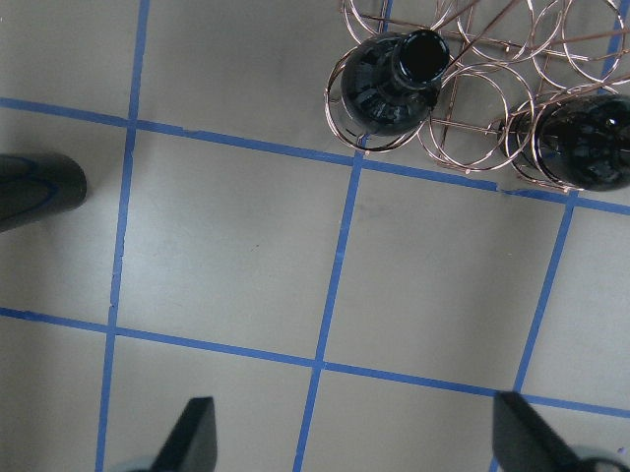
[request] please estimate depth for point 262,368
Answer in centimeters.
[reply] Approximately 53.5 cm
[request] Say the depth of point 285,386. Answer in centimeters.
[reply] Approximately 53.9 cm
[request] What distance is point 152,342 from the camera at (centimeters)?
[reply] Approximately 53.0 cm
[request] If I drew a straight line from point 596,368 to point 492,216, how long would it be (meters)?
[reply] Approximately 0.224 m
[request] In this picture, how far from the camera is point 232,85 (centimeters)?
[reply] Approximately 47.2 cm
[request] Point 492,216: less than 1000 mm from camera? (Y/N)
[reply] Y
